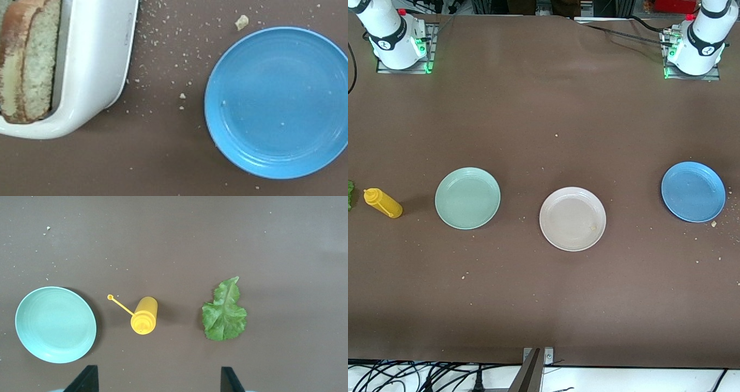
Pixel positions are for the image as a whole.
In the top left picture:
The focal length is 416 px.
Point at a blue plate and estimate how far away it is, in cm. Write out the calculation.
Pixel: (282, 102)
Edges: (282, 27), (282, 179)
Size in pixels = 179 - 27 = 152 px
Actual size: about 19.8 cm
Depth = focal length * actual size / size in pixels = 416 * 19.8 / 152 = 54.2 cm
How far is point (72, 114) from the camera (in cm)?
38.7
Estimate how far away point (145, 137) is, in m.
0.56
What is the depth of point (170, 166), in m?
0.57
